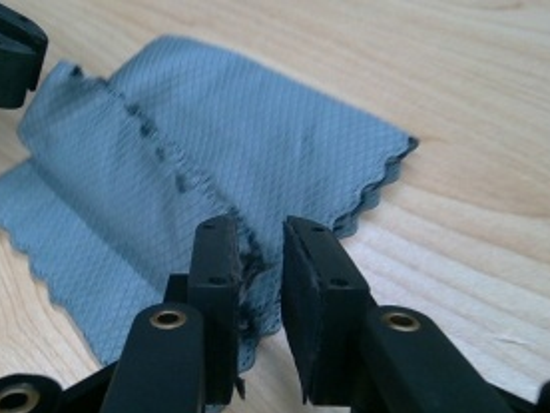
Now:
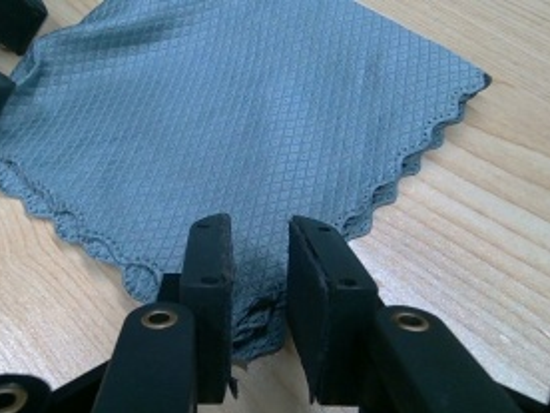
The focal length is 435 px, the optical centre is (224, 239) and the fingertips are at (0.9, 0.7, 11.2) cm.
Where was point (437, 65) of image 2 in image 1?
[364, 132]
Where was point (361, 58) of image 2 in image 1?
[298, 131]
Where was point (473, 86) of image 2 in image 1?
[398, 149]
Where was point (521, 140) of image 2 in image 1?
[453, 193]
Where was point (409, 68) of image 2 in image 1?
[340, 137]
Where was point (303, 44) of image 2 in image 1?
[248, 122]
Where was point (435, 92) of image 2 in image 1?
[363, 157]
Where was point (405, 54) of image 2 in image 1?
[336, 124]
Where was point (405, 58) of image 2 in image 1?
[336, 128]
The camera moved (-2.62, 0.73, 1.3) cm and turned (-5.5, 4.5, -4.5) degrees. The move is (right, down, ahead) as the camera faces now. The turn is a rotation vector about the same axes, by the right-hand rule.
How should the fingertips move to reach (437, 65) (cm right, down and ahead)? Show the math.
Same point in image 1: (364, 132)
Lens distortion: small
Without the rotation = (364, 132) rotated by (5.5, -4.5, 4.5) degrees = (340, 100)
Parallax in x = 340 - 437 = -97 px
Pixels from centre = 340 - 224 = 116 px
Depth = (focal length · move right - pixels from centre · move ahead) / parallax = (435 · (-2.62) - 116 · 1.3) / (-97) = (-1139.7 - 150.8) / (-97) = -1290.5 / (-97) = 13.3 cm
Right of the camera = (x - centre x) · depth / focal length = (437 - 224) · 13.3 / 435 = 6.5 cm
Down from the camera = (y - centre y) · depth / focal length = (65 - 239) · 13.3 / 435 = -5.3 cm
Offset = (right, down, depth) - fingertips = (6.5, -5.3, 13.3) - (0.9, 0.7, 11.2) = (5.6, -6.0, 2.1) cm
Would closing now pinch that exact spot? no
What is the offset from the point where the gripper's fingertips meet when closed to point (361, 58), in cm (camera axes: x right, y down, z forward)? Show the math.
Same point in image 1: (298, 131)
Lens distortion: small
Without the rotation = (298, 131) rotated by (5.5, -4.5, 4.5) degrees = (275, 92)
Parallax in x = 275 - 361 = -86 px
Pixels from centre = 275 - 224 = 51 px
Depth = (focal length · move right - pixels from centre · move ahead) / parallax = (435 · (-2.62) - 51 · 1.3) / (-86) = (-1139.7 - 66.3) / (-86) = -1206 / (-86) = 14.0 cm
Right of the camera = (x - centre x) · depth / focal length = (361 - 224) · 14.0 / 435 = 4.4 cm
Down from the camera = (y - centre y) · depth / focal length = (58 - 239) · 14.0 / 435 = -5.8 cm
Offset = (right, down, depth) - fingertips = (4.4, -5.8, 14.0) - (0.9, 0.7, 11.2) = (3.5, -6.5, 2.8) cm
Would closing now pinch that exact spot? no
